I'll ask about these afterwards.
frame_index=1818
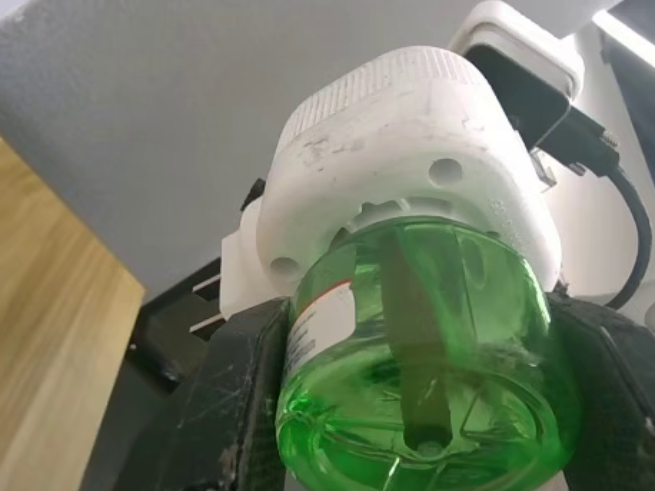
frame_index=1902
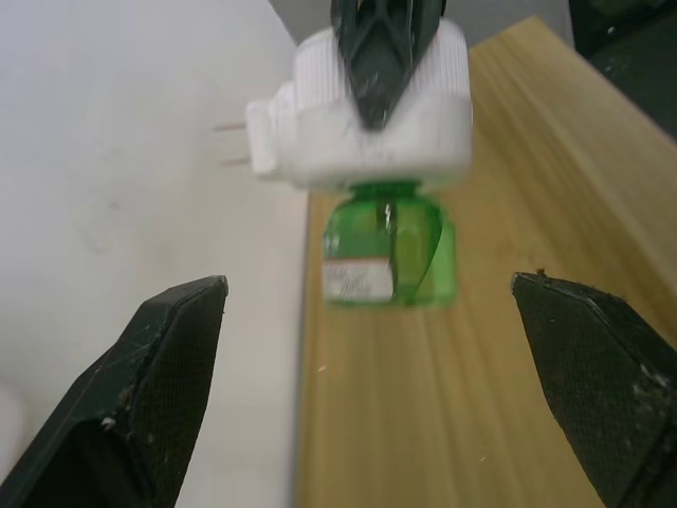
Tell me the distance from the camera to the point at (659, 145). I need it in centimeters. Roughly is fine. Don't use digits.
twenty-eight centimetres
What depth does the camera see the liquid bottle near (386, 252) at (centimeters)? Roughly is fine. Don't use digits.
eleven centimetres
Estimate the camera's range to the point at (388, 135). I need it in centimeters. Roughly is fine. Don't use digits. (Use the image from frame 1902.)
ten centimetres
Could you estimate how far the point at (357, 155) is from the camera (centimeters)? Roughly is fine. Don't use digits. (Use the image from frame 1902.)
eleven centimetres
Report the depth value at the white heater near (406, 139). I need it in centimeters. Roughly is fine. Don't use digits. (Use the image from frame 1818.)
nine centimetres
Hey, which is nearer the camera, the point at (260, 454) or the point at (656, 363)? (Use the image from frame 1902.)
the point at (656, 363)
